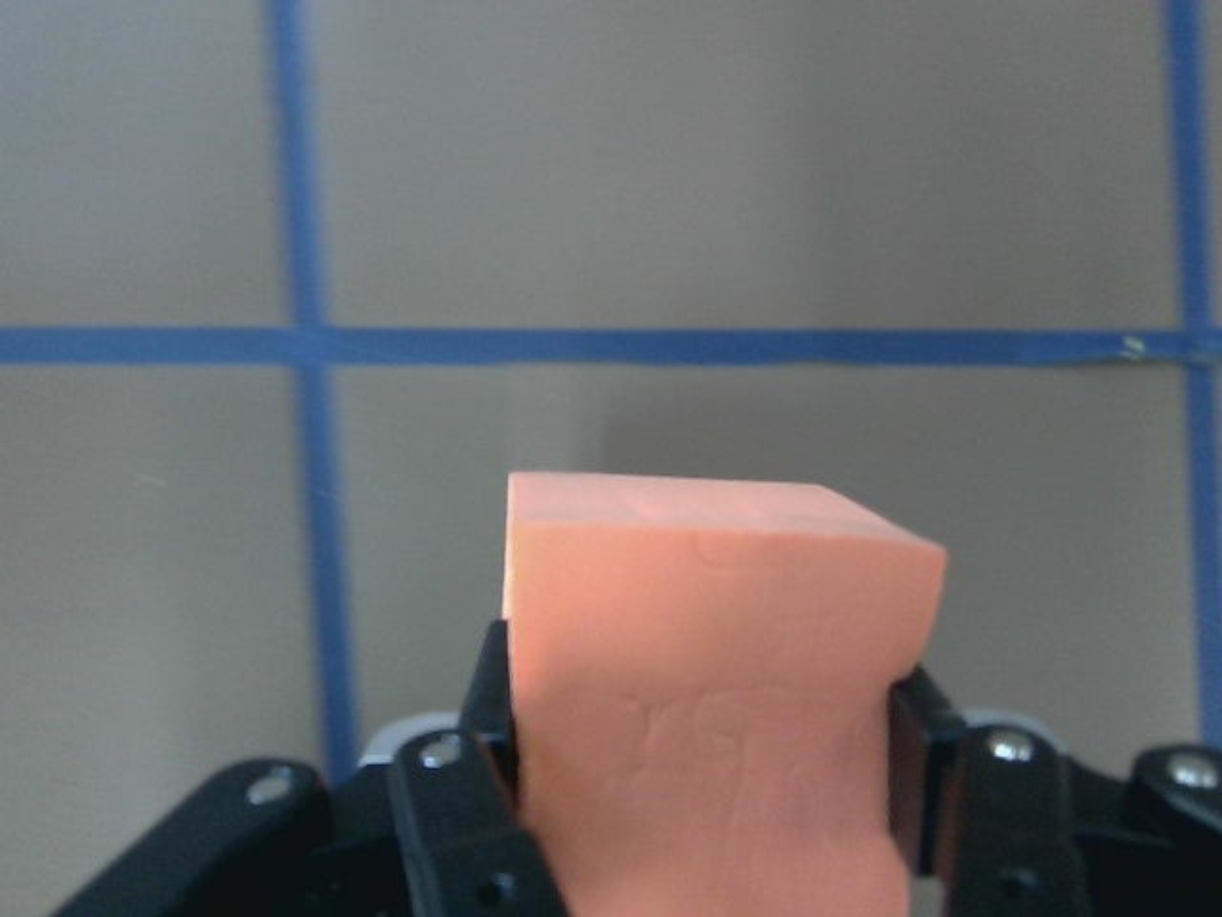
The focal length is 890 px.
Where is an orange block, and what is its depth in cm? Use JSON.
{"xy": [715, 635], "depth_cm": 12.7}
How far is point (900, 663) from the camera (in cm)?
13.2
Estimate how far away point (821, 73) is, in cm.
22.7
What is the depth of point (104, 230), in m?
0.21
